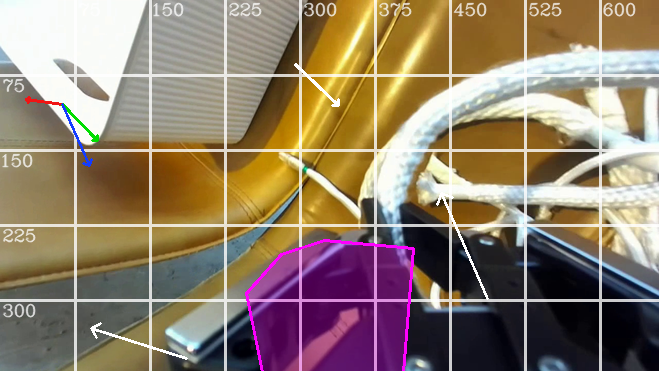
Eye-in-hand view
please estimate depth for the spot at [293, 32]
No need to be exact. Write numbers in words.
three hundred seventy-four millimetres

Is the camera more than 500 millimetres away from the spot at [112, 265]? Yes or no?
no

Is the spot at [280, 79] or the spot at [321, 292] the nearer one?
the spot at [321, 292]

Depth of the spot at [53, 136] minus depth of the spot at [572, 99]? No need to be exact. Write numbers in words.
one hundred twenty-six millimetres

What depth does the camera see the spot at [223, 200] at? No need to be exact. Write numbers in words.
three hundred fifty-two millimetres

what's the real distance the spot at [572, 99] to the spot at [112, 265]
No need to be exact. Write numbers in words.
three hundred forty-three millimetres

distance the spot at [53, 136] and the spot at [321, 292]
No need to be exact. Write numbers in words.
three hundred ninety millimetres

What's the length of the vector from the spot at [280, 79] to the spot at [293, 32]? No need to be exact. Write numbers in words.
forty-seven millimetres

